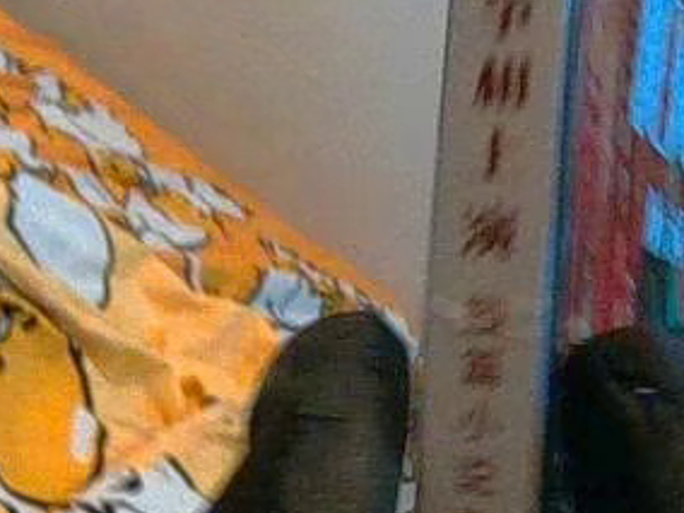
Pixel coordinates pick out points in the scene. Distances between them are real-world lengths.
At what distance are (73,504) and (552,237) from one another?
0.45 meters

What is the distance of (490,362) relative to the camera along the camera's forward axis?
77 mm

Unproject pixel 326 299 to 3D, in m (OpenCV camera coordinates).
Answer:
(-0.019, 0.057, 1.263)

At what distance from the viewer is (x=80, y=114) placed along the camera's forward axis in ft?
4.24

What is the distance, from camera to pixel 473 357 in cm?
7.8

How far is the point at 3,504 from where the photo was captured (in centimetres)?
47.1

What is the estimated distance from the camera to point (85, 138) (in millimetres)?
1214

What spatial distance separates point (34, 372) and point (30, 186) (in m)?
0.17

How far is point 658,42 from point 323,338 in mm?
61

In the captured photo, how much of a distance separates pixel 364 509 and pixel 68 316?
0.59m

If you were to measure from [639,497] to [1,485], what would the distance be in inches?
18.44

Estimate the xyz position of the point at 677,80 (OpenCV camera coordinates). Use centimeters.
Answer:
(4.4, -2.3, 12.7)

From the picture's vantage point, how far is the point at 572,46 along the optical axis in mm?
78

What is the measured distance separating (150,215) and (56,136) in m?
0.14

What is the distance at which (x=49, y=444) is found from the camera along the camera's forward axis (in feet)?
1.83

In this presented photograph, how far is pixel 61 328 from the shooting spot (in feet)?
2.07

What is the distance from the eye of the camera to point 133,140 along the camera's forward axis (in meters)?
1.37

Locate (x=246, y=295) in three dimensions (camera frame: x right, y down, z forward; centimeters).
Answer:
(-10.2, 4.3, 107.0)
